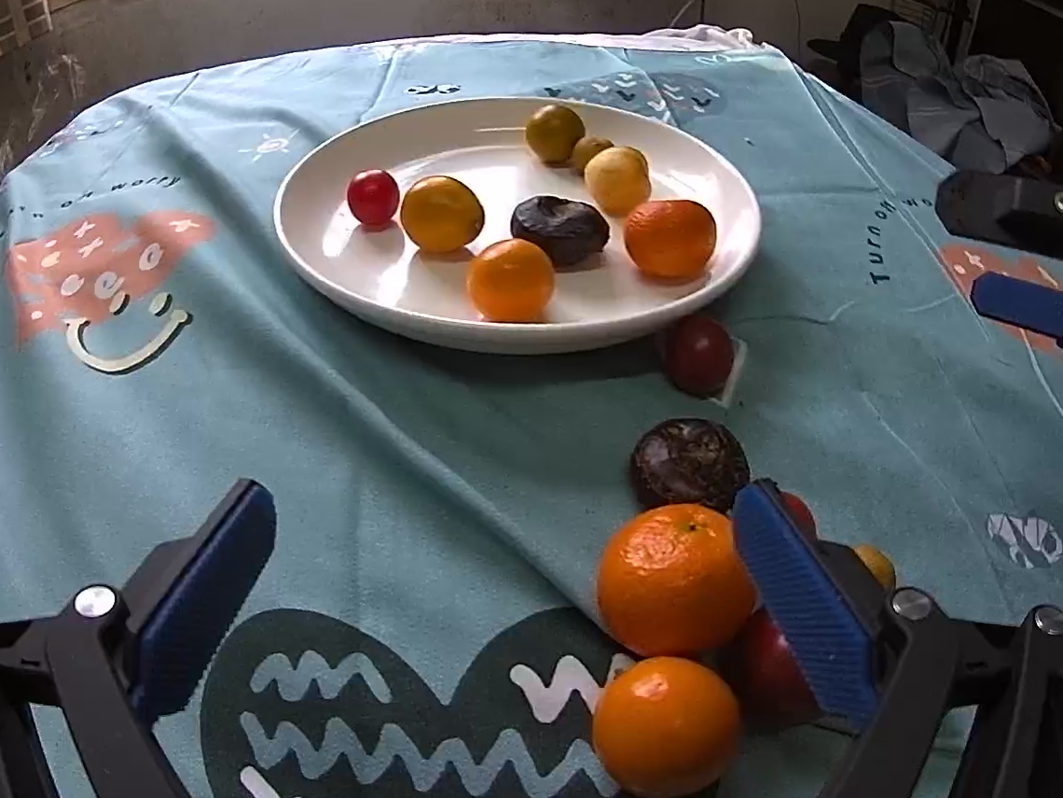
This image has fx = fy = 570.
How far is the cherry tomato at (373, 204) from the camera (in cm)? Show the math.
Physical span ≈ 3.3 cm
Edge pixels: (373, 170), (373, 231)
Apparent span = 231 - 170 = 61 px
Distance = focal length × physical span / apparent span = 570 × 3.3 / 61 = 30.8 cm
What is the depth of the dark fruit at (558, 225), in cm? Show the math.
Physical span ≈ 4.5 cm
Edge pixels: (524, 201), (599, 255)
Apparent span = √((599 - 524)² + (255 - 201)²) = 92 px
Distance = focal length × physical span / apparent span = 570 × 4.5 / 92 = 27.9 cm
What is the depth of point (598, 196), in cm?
31.0
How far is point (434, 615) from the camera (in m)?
0.155
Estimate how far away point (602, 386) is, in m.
0.225
